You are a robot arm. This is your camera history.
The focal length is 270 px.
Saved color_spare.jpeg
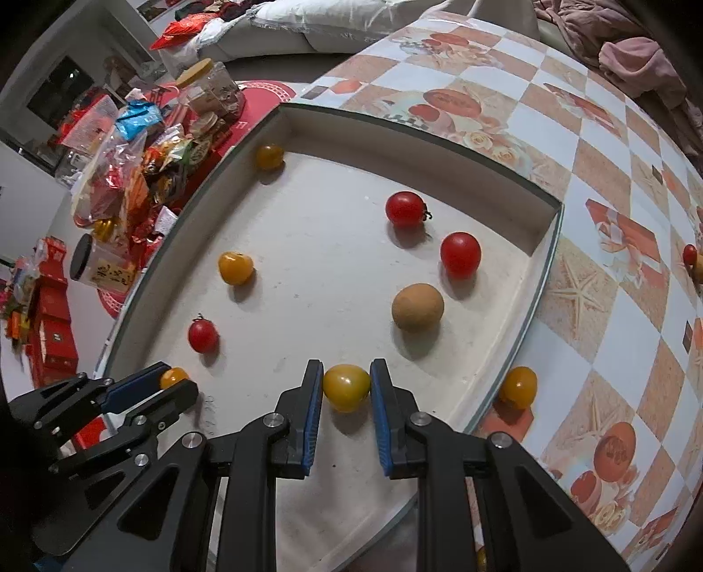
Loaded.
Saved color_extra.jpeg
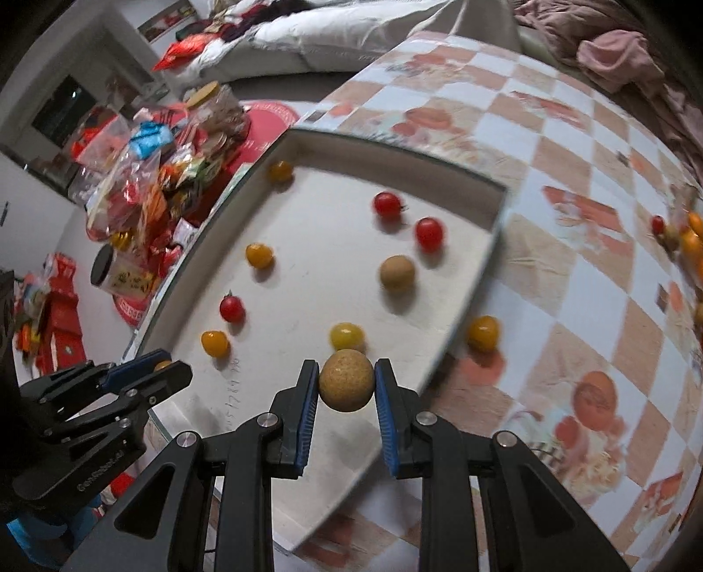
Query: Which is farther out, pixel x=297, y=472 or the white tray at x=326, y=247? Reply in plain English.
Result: The white tray at x=326, y=247 lies farther out.
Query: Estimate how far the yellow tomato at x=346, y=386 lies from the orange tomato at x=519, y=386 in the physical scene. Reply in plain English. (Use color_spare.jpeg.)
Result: It comes to 84 mm.
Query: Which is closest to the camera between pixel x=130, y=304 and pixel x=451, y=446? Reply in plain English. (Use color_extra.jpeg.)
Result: It looks like pixel x=451, y=446 is nearer.
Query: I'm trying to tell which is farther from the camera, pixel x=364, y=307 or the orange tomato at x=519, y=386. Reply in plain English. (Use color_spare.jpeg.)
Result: Pixel x=364, y=307, by depth.
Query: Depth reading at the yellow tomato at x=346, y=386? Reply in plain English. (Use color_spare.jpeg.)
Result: It's 113 mm away.
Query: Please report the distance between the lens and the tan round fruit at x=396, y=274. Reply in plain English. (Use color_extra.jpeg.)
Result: The camera is 165 mm from the tan round fruit at x=396, y=274.
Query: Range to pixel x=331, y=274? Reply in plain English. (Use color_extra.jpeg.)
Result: About 198 mm from the camera.
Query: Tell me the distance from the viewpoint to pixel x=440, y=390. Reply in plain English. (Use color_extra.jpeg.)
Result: Its depth is about 160 mm.
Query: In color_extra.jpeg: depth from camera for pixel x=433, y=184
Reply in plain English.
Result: I'd estimate 193 mm.
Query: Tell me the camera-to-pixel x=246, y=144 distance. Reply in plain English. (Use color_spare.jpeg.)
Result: It's roughly 167 mm from the lens.
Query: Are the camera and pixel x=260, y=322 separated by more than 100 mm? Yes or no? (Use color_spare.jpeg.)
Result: Yes
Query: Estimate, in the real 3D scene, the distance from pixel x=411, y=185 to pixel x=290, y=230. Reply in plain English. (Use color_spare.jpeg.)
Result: The distance is about 85 mm.
